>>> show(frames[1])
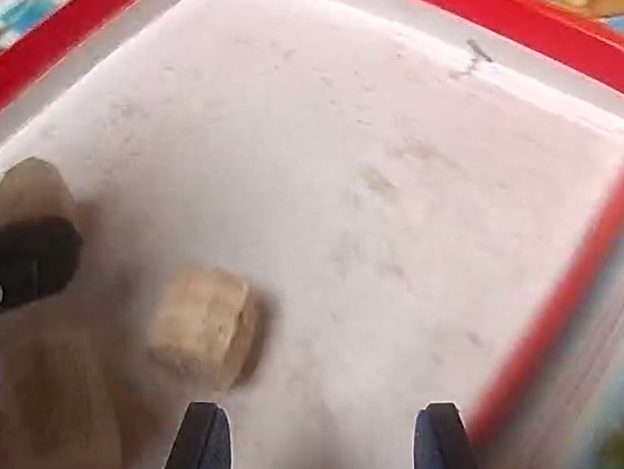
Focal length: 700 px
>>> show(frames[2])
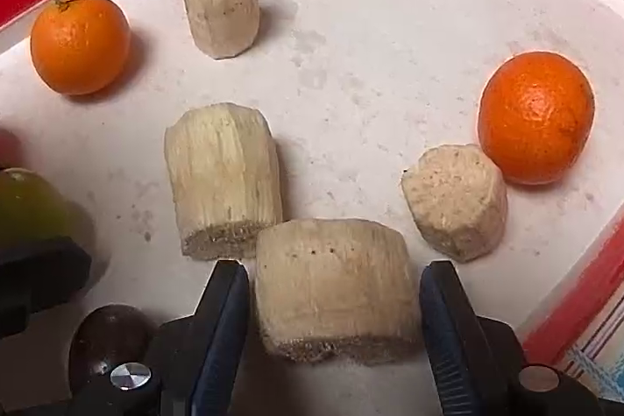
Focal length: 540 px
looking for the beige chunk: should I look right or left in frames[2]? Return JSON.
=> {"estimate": "right"}
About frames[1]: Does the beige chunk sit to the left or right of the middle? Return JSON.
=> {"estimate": "left"}
